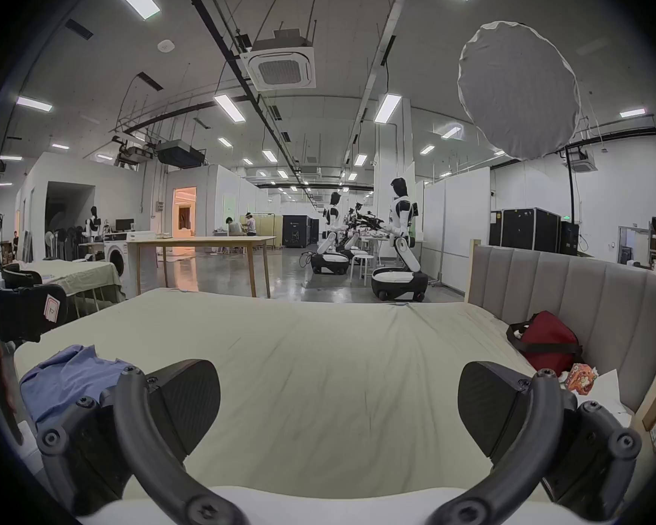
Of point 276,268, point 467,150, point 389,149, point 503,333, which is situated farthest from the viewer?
point 467,150

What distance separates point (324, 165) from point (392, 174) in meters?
3.689

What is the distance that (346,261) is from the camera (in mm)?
3891

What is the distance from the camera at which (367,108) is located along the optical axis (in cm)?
545.4

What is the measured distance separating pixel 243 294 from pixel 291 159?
6.916 meters

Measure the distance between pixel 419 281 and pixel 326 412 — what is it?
7.531ft

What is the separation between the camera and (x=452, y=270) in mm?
2844

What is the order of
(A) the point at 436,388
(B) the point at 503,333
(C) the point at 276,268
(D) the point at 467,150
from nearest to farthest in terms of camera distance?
(A) the point at 436,388, (B) the point at 503,333, (C) the point at 276,268, (D) the point at 467,150

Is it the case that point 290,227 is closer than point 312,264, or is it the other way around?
point 312,264

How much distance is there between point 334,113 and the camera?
5920 millimetres

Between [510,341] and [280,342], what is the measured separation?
2.749 feet

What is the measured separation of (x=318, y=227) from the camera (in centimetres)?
803.8

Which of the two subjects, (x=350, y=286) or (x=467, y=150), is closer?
(x=350, y=286)

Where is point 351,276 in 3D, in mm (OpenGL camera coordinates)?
(428, -256, -3835)

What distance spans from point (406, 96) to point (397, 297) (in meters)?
5.938

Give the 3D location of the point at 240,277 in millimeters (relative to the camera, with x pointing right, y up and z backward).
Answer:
(-1656, -278, -3802)

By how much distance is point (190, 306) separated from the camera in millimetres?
914

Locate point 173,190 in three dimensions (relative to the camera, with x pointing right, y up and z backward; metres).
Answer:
(-5.580, 2.562, -6.107)

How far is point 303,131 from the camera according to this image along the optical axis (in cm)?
720.2

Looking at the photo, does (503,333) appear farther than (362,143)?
No

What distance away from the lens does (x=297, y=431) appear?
31.9 centimetres

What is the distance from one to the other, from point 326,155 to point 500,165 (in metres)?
6.899

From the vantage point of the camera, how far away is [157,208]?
5.768 meters
